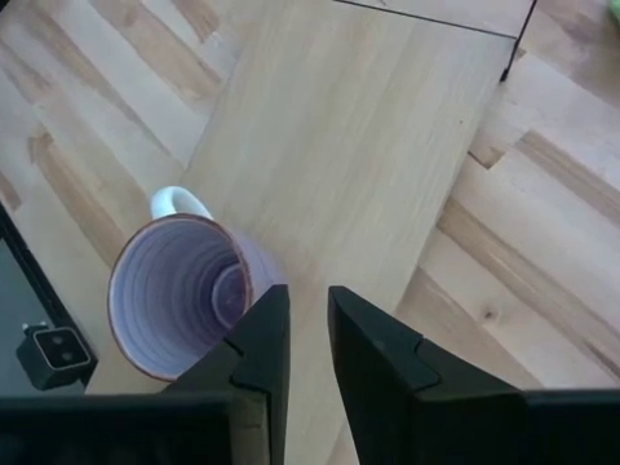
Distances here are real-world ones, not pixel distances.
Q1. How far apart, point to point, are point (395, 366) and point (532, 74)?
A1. 33.7 centimeters.

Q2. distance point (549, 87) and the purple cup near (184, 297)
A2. 30.9 centimeters.

